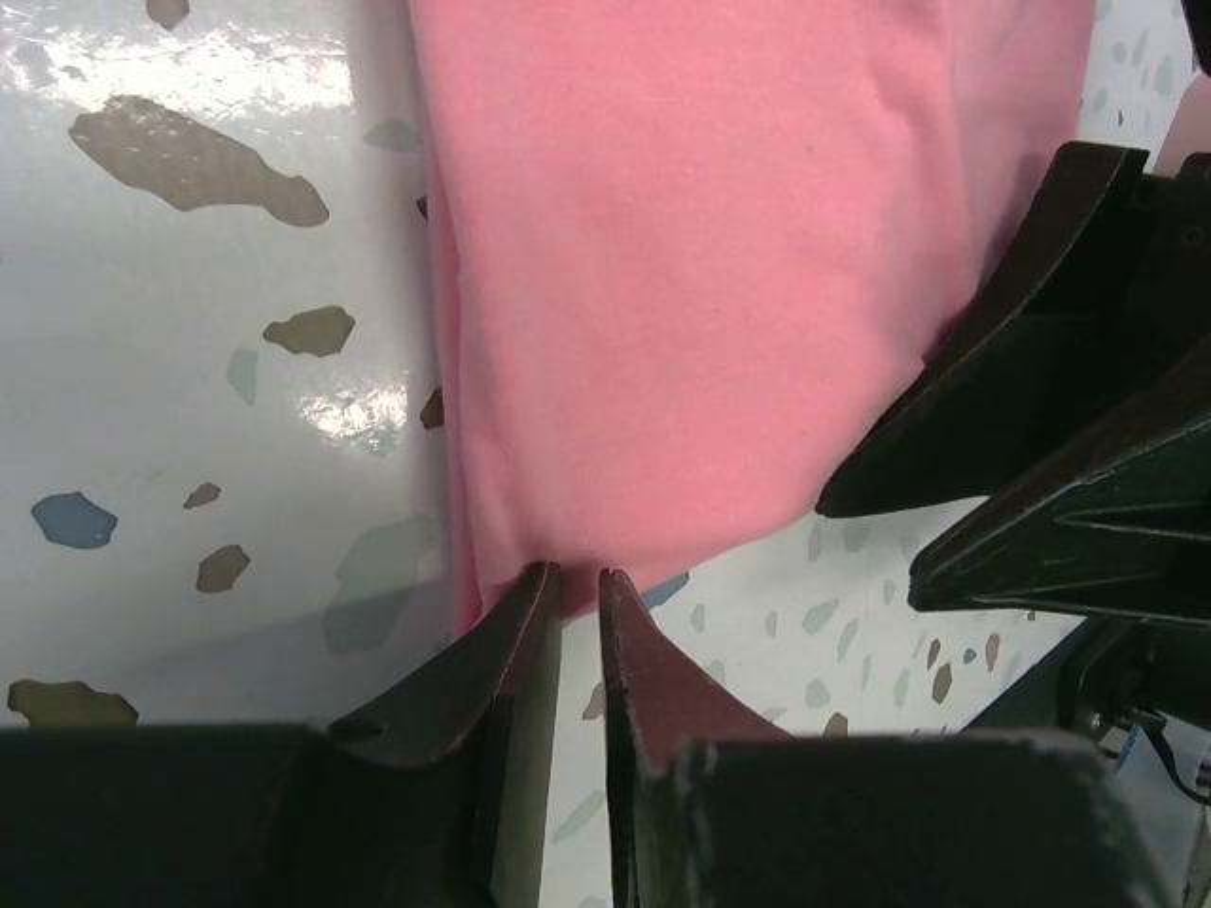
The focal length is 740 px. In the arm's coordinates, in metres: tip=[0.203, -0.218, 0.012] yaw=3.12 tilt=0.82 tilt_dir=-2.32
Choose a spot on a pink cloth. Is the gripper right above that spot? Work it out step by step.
Pink cloth: at (716, 216)
Where the gripper would land: (570, 578)
Offset right in the image: about 0.036 m
Offset up in the image: about 0.071 m
Image right, in the arm's axes = (cos(yaw), sin(yaw)) = (cos(3.12), sin(3.12)) = (-1.000, 0.022)
Image up, in the arm's axes = (-sin(yaw), cos(yaw)) = (-0.022, -1.000)
Move = offset right * image right + offset up * image up = 0.036 * (-1.000, 0.022) + 0.071 * (-0.022, -1.000) = (-0.038, -0.070) m
New position = tip + move = (0.203, -0.218) + (-0.038, -0.070) = (0.165, -0.288) m
Length of the move = sqrt((-0.038)^2 + (-0.070)^2) = 0.080 m
Lined up (within 0.02 m)? 0.080 >= 0.02, so no
